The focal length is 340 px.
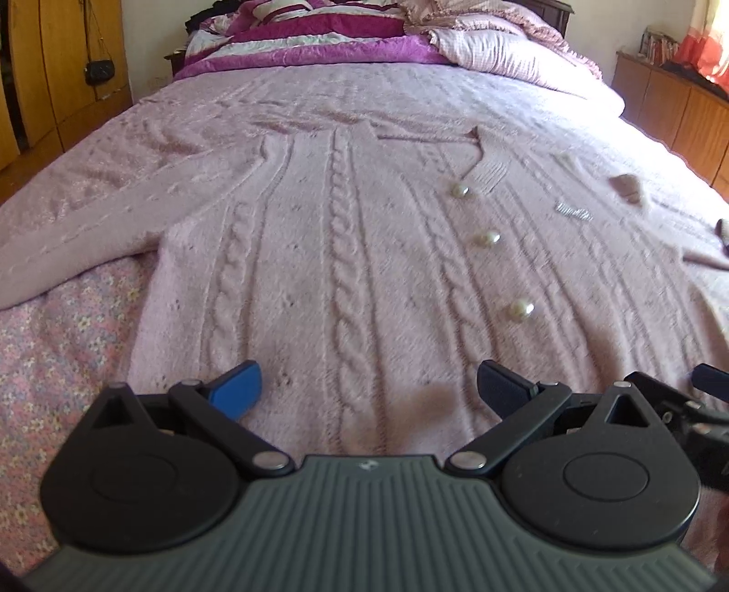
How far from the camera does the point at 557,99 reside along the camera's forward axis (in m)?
0.908

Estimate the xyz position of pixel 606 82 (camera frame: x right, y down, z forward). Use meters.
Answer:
(1.743, -1.456, 1.720)

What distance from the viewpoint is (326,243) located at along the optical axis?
0.232 m

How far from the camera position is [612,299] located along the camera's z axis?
0.208 meters

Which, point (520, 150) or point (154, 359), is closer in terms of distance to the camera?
point (154, 359)

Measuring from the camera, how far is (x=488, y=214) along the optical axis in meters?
0.264

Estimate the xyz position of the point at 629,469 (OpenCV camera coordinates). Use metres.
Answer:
(0.053, 0.039, 0.045)

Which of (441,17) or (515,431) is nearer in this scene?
(515,431)

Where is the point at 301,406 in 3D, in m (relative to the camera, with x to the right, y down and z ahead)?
(-0.032, 0.059, 0.148)

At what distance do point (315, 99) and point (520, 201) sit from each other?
462 millimetres

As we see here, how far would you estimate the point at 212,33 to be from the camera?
55.99 inches

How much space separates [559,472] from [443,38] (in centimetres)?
131.1

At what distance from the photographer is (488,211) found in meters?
0.269

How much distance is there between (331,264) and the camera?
217mm

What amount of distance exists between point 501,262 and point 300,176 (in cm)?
19.9

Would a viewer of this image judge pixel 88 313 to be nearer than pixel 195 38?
Yes

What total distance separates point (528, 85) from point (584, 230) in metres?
1.053

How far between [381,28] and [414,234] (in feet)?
5.050

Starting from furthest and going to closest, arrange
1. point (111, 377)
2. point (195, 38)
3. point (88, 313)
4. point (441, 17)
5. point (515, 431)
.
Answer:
point (195, 38)
point (441, 17)
point (88, 313)
point (111, 377)
point (515, 431)

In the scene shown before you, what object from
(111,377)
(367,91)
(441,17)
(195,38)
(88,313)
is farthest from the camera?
(195,38)

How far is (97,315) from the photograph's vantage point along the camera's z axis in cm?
17.5

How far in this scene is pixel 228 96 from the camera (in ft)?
2.207

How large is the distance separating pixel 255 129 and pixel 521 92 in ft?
2.806
